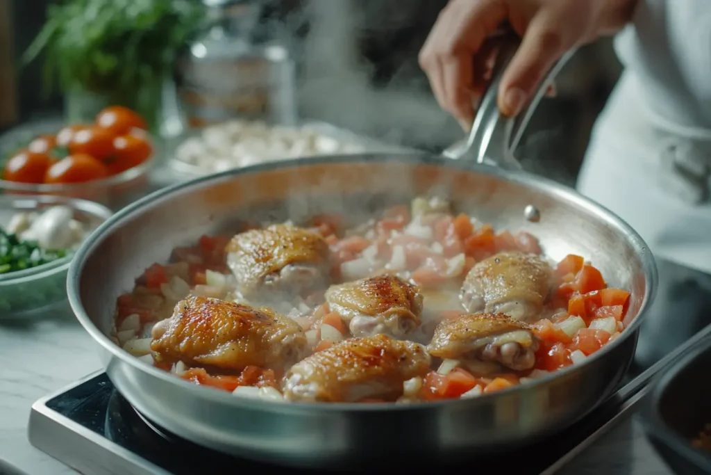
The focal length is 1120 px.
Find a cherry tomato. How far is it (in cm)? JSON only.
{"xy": [76, 170], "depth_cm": 74.4}
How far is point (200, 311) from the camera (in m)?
0.51
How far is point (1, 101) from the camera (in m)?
0.99
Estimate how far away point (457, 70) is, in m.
0.64
